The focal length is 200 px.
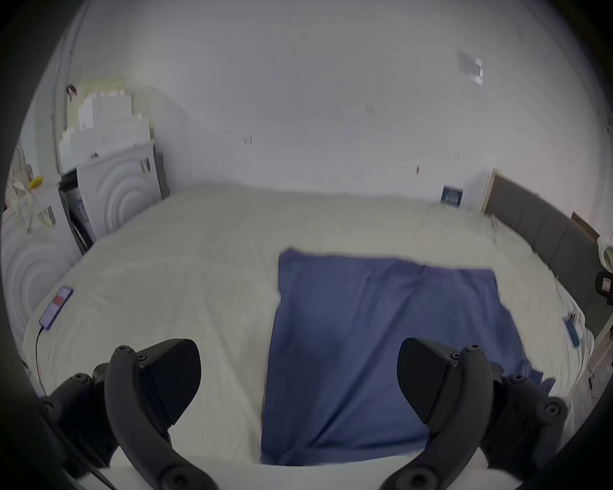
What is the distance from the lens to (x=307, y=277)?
44.2 centimetres

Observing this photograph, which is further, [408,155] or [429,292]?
[408,155]

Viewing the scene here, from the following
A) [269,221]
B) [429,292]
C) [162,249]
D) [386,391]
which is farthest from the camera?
[269,221]

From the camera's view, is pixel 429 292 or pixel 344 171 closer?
pixel 429 292

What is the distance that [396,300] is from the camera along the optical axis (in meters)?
0.382

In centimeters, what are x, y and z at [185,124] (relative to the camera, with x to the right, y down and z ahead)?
(-72.1, -73.4, 88.4)

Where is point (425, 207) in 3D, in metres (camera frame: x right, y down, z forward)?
(0.642, -0.200, 0.921)

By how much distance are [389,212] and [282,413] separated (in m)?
0.841

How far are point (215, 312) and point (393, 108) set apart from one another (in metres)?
1.180

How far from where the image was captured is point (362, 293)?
0.406 meters

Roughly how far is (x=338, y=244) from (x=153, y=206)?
89.3 centimetres

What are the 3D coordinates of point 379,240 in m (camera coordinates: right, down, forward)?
(0.237, -0.014, 0.606)

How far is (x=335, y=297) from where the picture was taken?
39.6 cm

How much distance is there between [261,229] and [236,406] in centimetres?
50.1

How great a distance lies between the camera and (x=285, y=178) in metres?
1.070

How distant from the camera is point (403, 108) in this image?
80.8 cm

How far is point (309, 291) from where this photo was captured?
1.335ft

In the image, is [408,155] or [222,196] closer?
[222,196]

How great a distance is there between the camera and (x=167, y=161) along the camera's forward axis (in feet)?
3.311

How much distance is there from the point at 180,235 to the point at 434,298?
2.476 feet

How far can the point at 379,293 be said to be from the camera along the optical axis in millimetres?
402

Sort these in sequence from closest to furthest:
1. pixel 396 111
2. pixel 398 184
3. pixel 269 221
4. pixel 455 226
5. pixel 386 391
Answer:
1. pixel 386 391
2. pixel 269 221
3. pixel 455 226
4. pixel 396 111
5. pixel 398 184

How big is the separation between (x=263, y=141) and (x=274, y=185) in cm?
26.0
